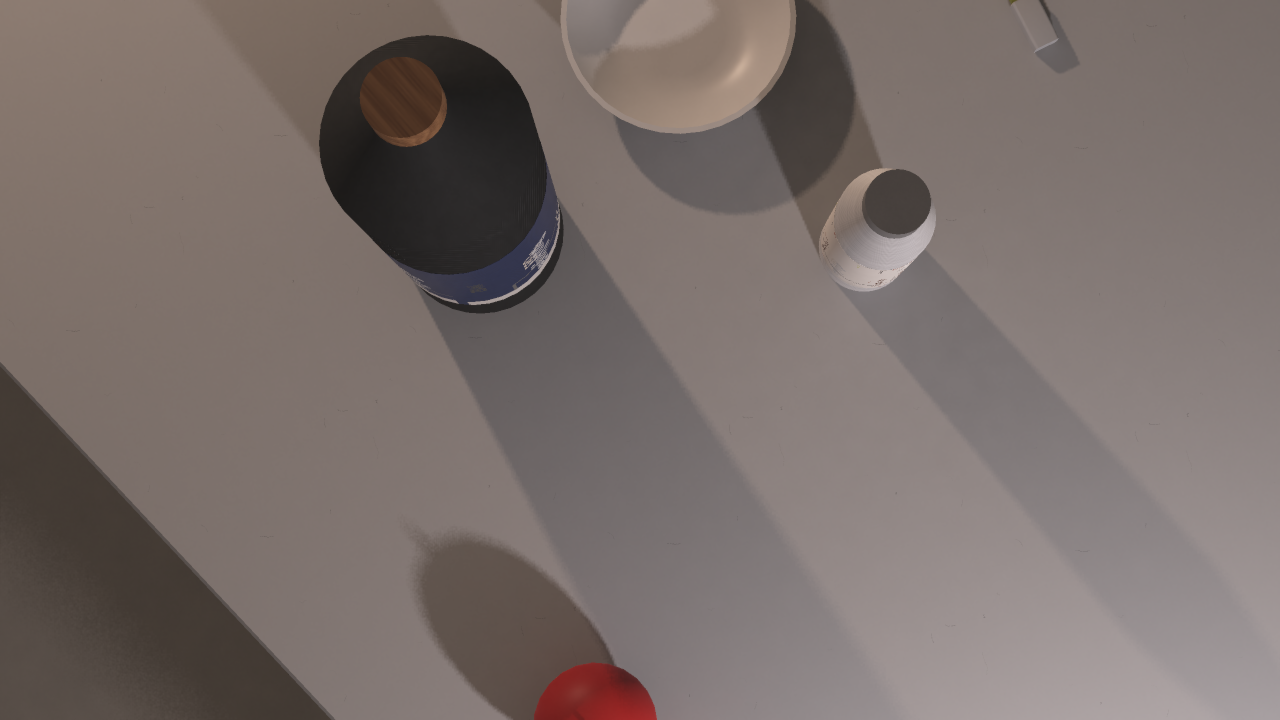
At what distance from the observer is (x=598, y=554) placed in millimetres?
969

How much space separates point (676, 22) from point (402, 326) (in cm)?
21.8

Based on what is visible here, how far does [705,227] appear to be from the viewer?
0.983 metres

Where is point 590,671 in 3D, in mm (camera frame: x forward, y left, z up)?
(922, 25, -155)

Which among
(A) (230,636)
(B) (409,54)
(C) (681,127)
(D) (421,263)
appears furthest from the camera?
(A) (230,636)

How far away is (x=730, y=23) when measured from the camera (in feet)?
3.243

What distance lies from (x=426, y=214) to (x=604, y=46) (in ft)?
0.936

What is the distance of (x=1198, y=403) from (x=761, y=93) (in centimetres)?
28.1

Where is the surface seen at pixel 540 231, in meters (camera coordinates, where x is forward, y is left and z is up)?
(0.859, 0.046, 0.060)

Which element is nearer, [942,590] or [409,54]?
[409,54]

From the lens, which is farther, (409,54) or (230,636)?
(230,636)

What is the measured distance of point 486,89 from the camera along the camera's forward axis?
2.388ft

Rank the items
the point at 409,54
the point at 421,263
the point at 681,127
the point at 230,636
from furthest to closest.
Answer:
the point at 230,636
the point at 681,127
the point at 421,263
the point at 409,54

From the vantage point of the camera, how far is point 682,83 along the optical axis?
98.6 cm

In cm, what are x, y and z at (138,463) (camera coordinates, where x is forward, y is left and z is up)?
(97.5, 26.4, -5.4)

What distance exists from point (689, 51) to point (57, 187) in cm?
34.4

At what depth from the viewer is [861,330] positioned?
0.978 m

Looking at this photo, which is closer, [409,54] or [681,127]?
[409,54]

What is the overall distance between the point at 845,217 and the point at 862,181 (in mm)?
19

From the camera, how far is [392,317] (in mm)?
980

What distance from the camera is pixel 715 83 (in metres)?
0.985

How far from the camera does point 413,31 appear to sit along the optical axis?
3.260 feet

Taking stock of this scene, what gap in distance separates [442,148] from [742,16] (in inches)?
13.02
